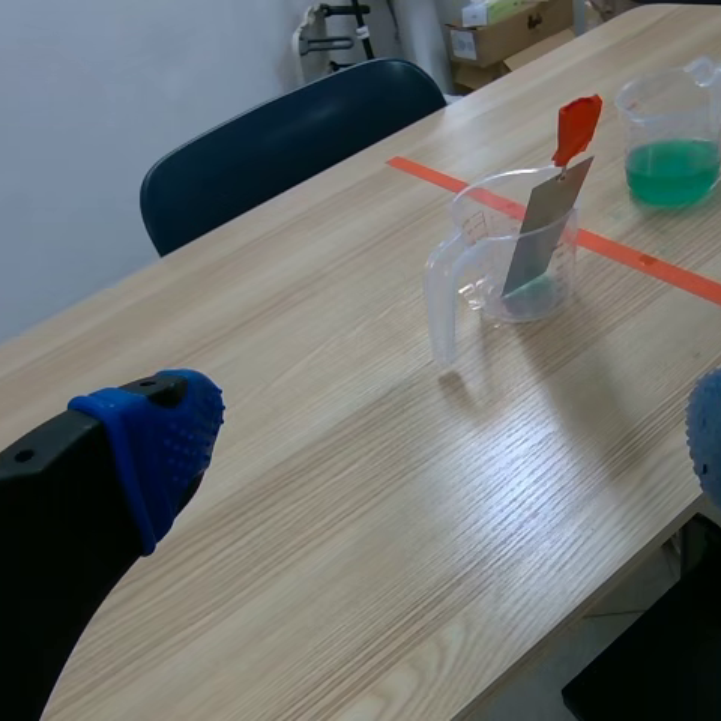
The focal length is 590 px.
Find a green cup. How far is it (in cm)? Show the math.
Position in the image: (675, 150)
Endpoints: (677, 68), (677, 206)
Size in pixels = 206 − 68 = 138 px
Real size ≈ 12.0 cm
Depth = focal length × real size / size in pixels = 590 × 12.0 / 138 = 51.3 cm
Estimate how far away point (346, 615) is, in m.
0.316
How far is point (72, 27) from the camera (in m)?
1.294
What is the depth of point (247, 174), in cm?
73.8
